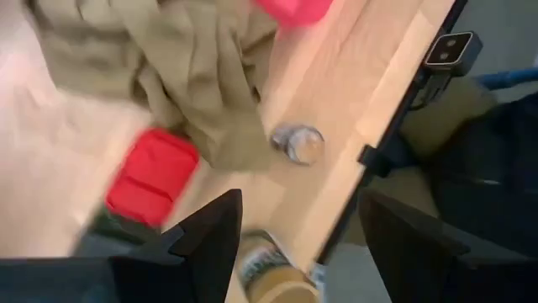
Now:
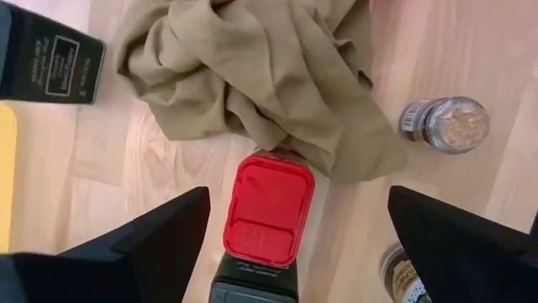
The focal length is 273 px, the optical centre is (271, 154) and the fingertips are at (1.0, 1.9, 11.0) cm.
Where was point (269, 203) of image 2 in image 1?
[159, 171]
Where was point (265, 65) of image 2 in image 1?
[186, 59]
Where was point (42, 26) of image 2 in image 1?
out of view
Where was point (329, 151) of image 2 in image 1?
[215, 142]
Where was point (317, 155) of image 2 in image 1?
[204, 142]
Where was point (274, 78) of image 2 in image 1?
[190, 72]
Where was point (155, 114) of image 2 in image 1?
[46, 56]
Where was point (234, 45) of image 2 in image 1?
[165, 33]
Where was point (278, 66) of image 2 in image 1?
[196, 63]
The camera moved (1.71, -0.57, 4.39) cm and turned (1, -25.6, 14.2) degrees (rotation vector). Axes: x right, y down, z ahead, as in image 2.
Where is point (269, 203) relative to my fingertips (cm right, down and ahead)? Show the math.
In image 1: (159, 171)
Lens distortion: small
With the camera's turn undone = (159, 171) rotated by (-1, 25.6, -14.2) degrees = (293, 185)
Parallax in x = 293 - 269 = 24 px
Pixels from centre = 293 - 271 = 22 px
Depth = (focal length · move right - pixels from centre · move ahead) / parallax = (273 · 1.71 - 22 · 4.39) / 24 = (466.83 - 96.58) / 24 = 370.25 / 24 = 15.4 cm
Right of the camera = (x - centre x) · depth / focal length = (269 - 271) · 15.4 / 273 = -0.1 cm
Down from the camera = (y - centre y) · depth / focal length = (203 - 154) · 15.4 / 273 = 2.8 cm
Offset = (right, down, depth) - fingertips = (-0.1, 2.8, 15.4) - (1.0, 1.9, 11.0) = (-1.1, 0.9, 4.4) cm
Between the fingers? no
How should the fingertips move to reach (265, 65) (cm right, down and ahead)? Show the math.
In image 1: (186, 59)
Lens distortion: small
With the camera's turn undone = (186, 59) rotated by (-1, 25.6, -14.2) degrees = (291, 77)
Parallax in x = 291 - 265 = 26 px
Pixels from centre = 291 - 271 = 20 px
Depth = (focal length · move right - pixels from centre · move ahead) / parallax = (273 · 1.71 - 20 · 4.39) / 26 = (466.83 - 87.8) / 26 = 379.03 / 26 = 14.6 cm
Right of the camera = (x - centre x) · depth / focal length = (265 - 271) · 14.6 / 273 = -0.3 cm
Down from the camera = (y - centre y) · depth / focal length = (65 - 154) · 14.6 / 273 = -4.8 cm
Offset = (right, down, depth) - fingertips = (-0.3, -4.8, 14.6) - (1.0, 1.9, 11.0) = (-1.3, -6.7, 3.6) cm
Between the fingers? no
